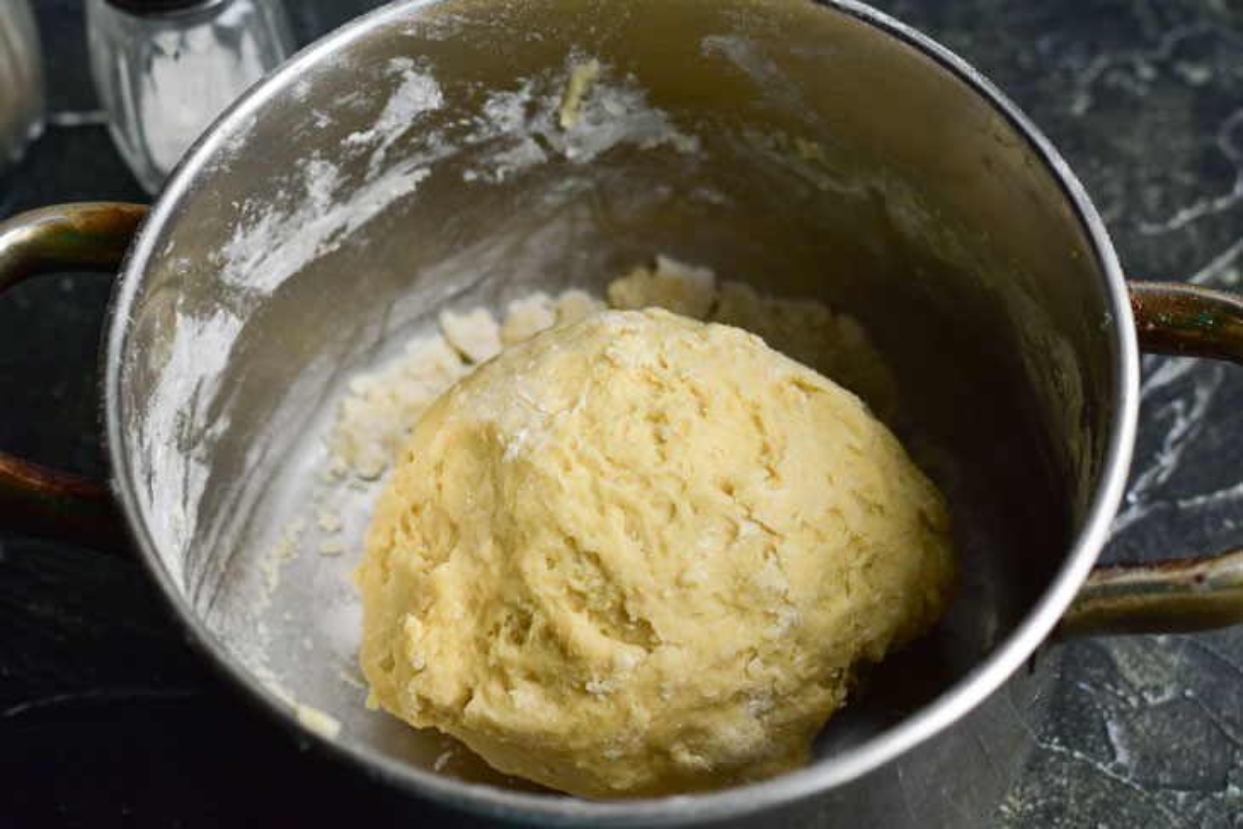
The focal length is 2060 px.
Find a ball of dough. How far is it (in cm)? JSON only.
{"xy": [642, 560], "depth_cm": 48.8}
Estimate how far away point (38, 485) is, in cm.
45.6
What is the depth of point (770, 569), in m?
0.49
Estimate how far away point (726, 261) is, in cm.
58.4
